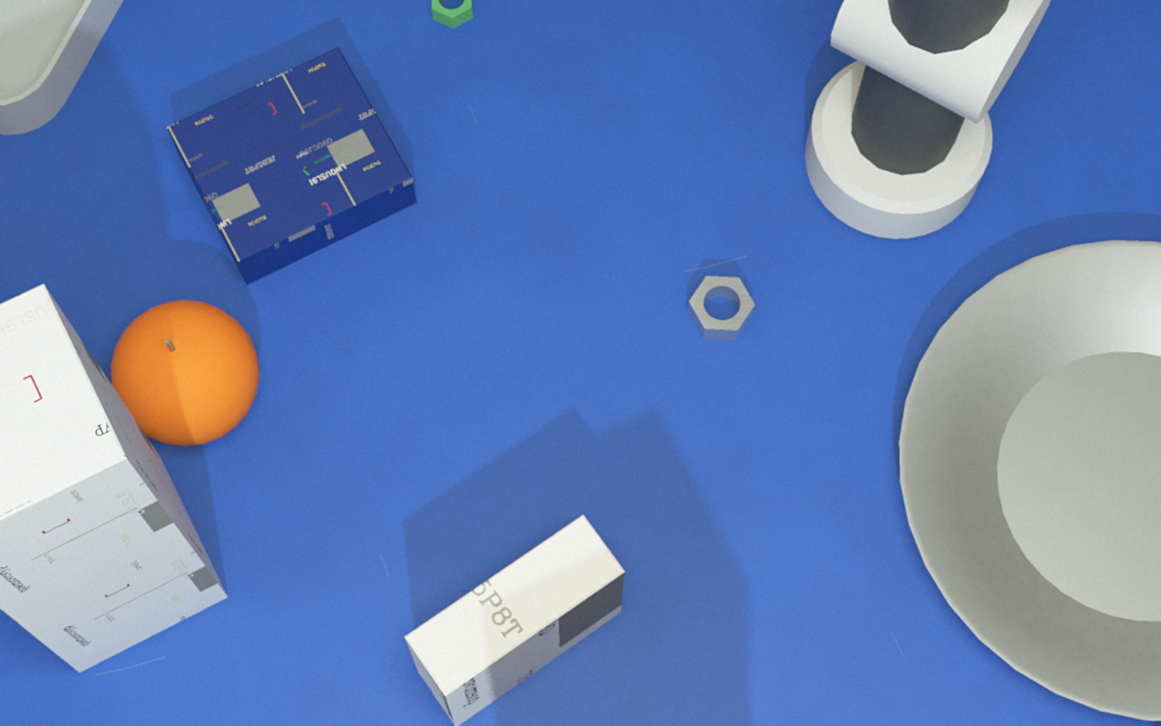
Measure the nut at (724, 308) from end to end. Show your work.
Actual size ~ 2.9 cm
Opposite edges: (689, 306), (753, 310)
Apparent size = sqrt((753 - 689)**2 + (310 - 306)**2) = 64 px
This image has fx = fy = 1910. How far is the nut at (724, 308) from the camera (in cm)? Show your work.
Depth = focal length * actual size / apparent size = 1910 * 2.9 / 64 = 86.5 cm
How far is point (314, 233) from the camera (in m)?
0.863
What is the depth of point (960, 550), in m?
0.817
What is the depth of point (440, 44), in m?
0.920
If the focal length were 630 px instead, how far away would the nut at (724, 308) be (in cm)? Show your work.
Depth = focal length * actual size / apparent size = 630 * 2.9 / 64 = 28.5 cm
